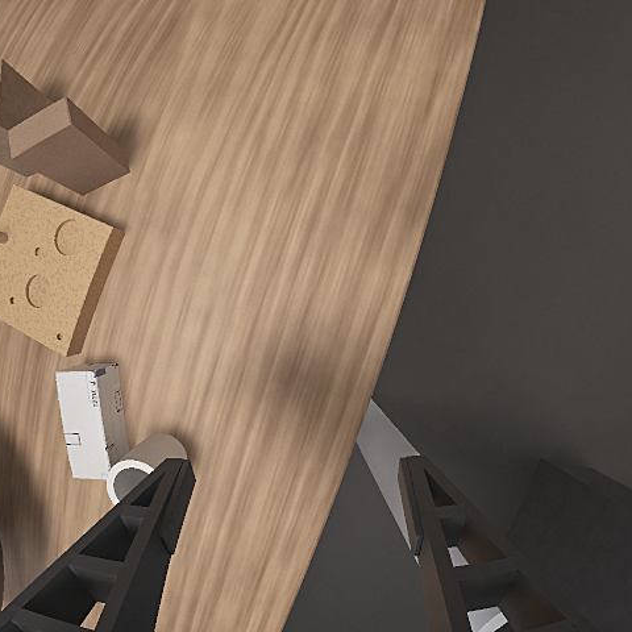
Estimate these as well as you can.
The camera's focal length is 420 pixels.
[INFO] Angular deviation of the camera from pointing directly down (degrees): 4
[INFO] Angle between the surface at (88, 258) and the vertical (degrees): 90
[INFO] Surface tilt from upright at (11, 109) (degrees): 0
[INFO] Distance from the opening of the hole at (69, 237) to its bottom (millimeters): 4
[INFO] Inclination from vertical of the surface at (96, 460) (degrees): 90
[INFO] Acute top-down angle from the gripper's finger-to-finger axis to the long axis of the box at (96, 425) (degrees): 89
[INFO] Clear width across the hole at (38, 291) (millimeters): 21
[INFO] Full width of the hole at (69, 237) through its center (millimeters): 23
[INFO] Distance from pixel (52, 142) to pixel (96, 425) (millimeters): 159
